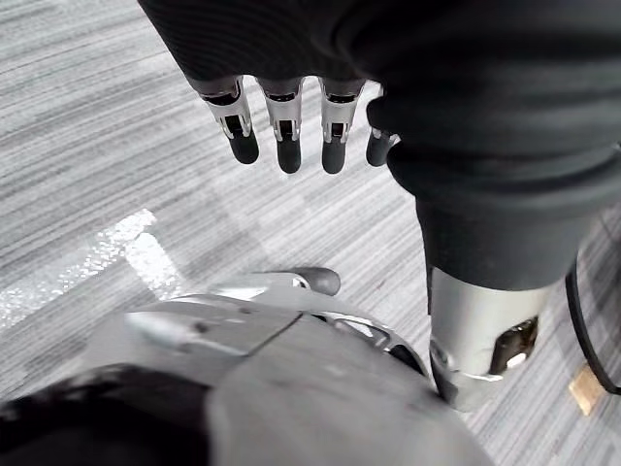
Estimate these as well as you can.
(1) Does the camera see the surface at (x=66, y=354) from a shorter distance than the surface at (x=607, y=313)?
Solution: Yes.
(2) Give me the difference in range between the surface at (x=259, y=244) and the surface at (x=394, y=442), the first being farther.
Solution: About 48.7 cm.
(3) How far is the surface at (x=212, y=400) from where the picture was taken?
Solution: About 10.3 cm.
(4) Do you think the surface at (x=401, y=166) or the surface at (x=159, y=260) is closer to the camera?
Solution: The surface at (x=401, y=166).
